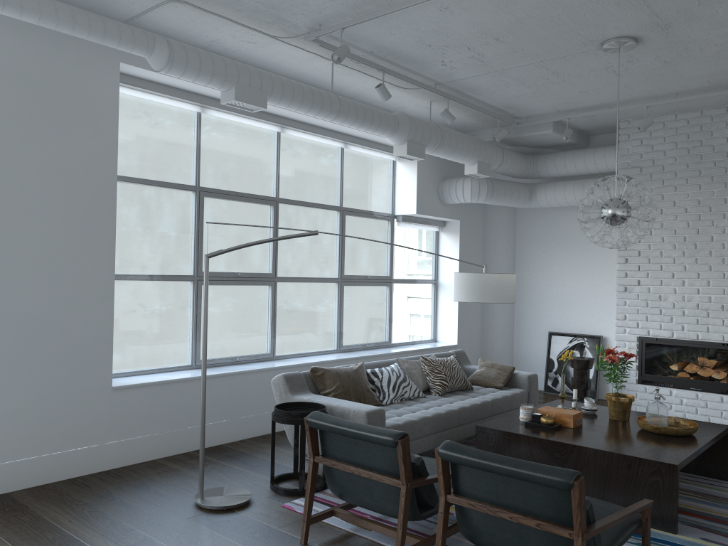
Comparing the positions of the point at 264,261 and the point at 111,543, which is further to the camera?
the point at 264,261

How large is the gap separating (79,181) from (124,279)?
907 mm

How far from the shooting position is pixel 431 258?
43.2 m

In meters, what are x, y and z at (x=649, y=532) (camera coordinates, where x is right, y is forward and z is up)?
(1.38, 3.04, -1.25)

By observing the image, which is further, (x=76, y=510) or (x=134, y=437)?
(x=134, y=437)

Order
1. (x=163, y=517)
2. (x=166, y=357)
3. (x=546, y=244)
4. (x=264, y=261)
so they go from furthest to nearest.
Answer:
(x=264, y=261) > (x=166, y=357) > (x=546, y=244) > (x=163, y=517)

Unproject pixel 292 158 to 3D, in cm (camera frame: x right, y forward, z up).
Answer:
(-281, 2478, 451)

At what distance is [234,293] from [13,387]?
17.7m

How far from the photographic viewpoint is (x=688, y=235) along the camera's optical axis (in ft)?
21.4

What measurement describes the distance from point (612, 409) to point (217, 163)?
62.7 ft

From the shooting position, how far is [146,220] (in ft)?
61.8

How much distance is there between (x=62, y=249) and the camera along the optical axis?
4259 millimetres

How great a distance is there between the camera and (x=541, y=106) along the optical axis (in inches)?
258

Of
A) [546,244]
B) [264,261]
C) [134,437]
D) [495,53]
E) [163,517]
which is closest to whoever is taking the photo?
[163,517]

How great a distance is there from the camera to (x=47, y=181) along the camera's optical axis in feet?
13.7

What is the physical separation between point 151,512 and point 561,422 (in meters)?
2.75

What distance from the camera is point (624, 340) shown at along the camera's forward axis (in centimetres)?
691

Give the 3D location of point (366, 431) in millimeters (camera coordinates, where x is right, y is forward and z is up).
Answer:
(12, 3061, -768)

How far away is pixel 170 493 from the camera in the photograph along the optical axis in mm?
4056

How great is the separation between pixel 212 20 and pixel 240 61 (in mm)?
858

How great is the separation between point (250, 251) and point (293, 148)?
15.0 feet

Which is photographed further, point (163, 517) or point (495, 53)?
point (495, 53)

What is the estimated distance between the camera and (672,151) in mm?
6619
